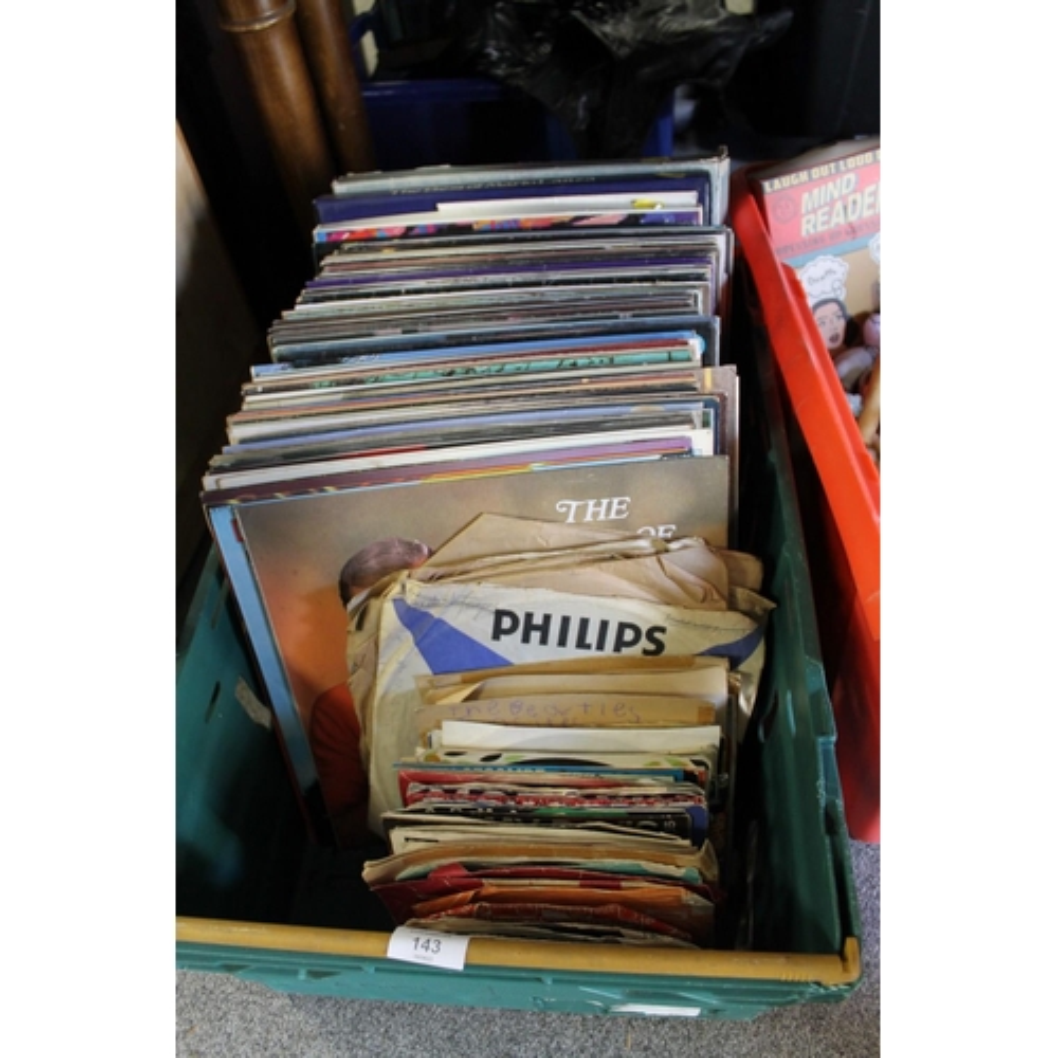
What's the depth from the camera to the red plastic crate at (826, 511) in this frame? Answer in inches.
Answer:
About 38.5 inches.
